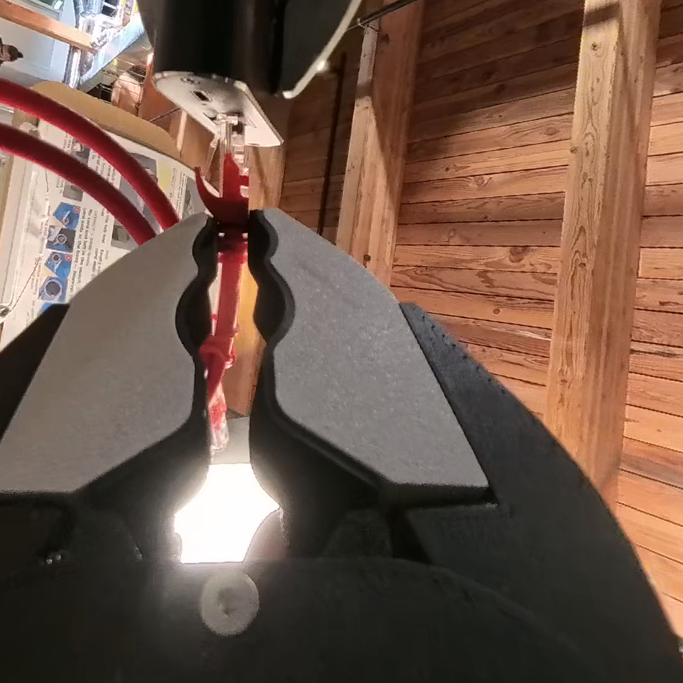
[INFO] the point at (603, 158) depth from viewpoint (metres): 2.09
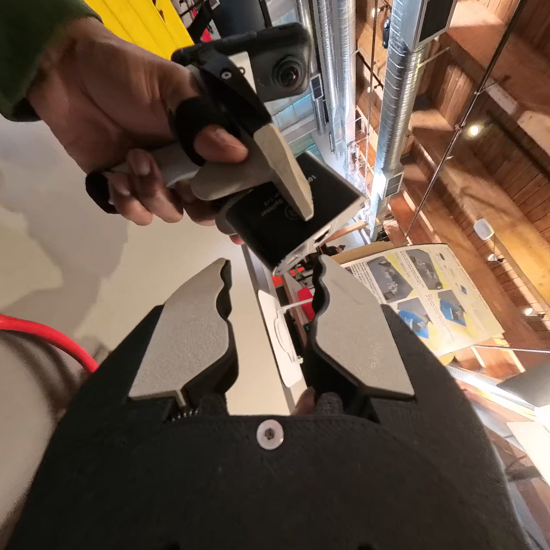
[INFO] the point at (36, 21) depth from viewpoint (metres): 0.12
